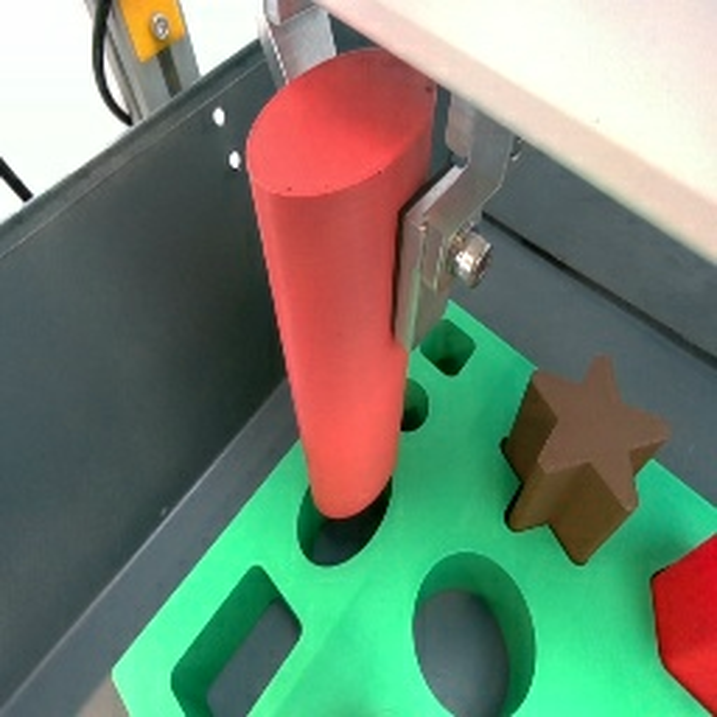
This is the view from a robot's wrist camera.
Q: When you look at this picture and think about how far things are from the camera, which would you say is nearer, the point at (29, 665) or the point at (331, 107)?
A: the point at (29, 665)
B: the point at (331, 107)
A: B
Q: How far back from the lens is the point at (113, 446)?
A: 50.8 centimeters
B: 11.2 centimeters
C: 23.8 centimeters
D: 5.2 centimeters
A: C
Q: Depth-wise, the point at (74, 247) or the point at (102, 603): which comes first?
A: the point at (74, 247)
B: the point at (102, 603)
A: A
